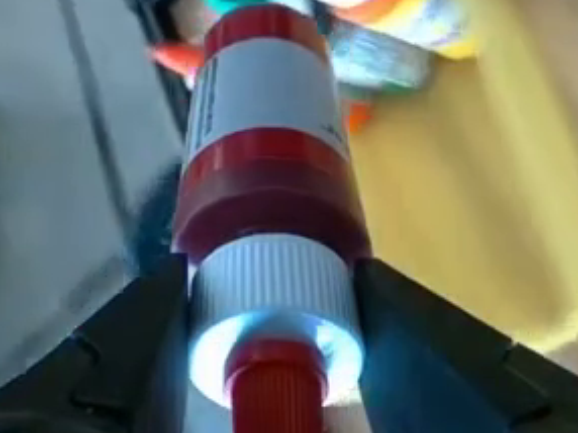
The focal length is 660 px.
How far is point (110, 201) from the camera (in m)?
2.229
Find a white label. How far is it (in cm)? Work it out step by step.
Pixel: (267, 88)
Endpoints: (192, 102), (334, 96)
Span in the image = sqrt((334 - 192)^2 + (102 - 96)^2) = 142 px
Physical span: about 3.0 cm
Depth = focal length * physical span / span in the image = 660 * 3.0 / 142 = 13.9 cm
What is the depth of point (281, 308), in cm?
9.3
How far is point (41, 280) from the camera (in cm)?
259.3
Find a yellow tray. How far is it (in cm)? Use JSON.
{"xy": [492, 225], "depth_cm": 27.6}
